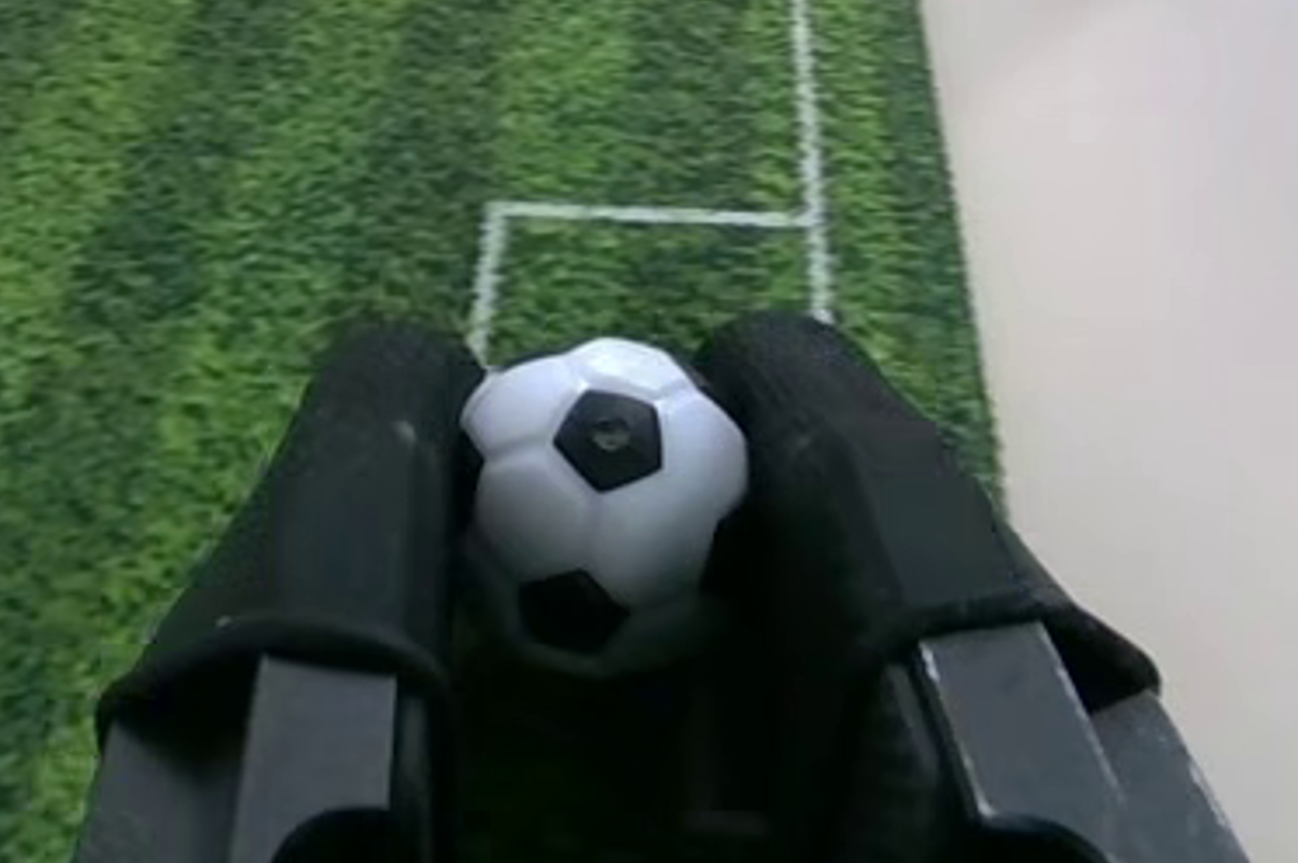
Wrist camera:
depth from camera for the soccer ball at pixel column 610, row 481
Looks like 81 mm.
